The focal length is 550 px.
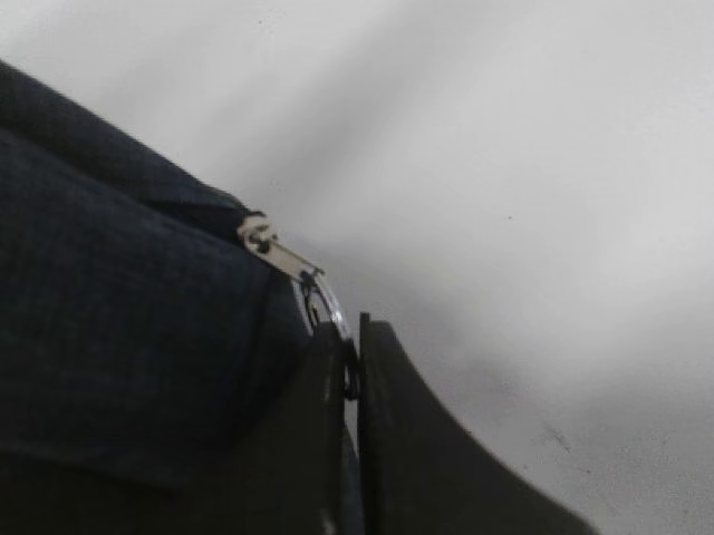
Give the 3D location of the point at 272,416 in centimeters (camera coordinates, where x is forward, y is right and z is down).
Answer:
(8.2, -1.3, 2.5)

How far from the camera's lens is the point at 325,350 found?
0.102 m

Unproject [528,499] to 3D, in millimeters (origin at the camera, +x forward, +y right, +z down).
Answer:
(61, 19, 28)

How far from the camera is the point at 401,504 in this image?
60 millimetres

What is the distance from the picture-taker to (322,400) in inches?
3.37

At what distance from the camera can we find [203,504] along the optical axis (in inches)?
2.39

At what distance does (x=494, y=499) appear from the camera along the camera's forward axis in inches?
2.41

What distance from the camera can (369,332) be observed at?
11.2cm

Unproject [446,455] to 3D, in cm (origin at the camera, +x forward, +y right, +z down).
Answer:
(7.2, 1.1, 2.7)

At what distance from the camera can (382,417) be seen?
8.2cm

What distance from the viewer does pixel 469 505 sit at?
2.36 inches

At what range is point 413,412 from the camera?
0.082 meters
